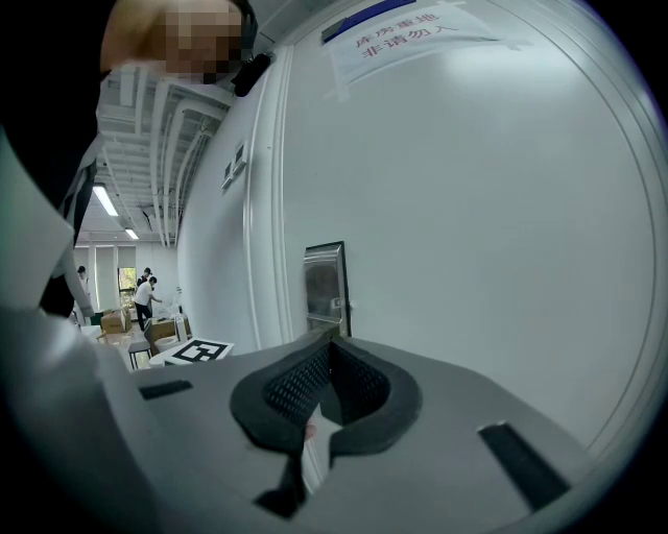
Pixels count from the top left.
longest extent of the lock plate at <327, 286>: 11.2 centimetres.
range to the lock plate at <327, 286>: 21.4 centimetres.
